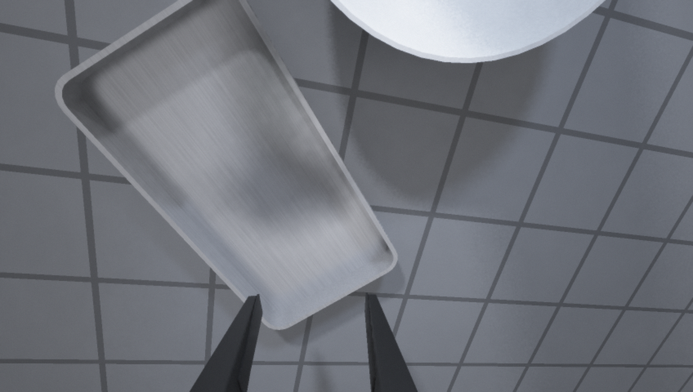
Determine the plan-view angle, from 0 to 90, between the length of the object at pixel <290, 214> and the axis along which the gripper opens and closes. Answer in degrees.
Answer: 61°.
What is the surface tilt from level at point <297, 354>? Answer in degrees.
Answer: 0°.
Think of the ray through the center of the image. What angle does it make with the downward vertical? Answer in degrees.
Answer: 26°.
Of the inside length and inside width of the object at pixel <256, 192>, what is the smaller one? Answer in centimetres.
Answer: 6.8cm.
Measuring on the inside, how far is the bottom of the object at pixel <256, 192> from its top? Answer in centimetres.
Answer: 1.2cm.
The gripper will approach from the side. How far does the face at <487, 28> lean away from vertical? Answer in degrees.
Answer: 32°.
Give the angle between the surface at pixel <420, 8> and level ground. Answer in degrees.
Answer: 50°.
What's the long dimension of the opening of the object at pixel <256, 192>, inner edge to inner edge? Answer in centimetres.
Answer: 13.1cm.
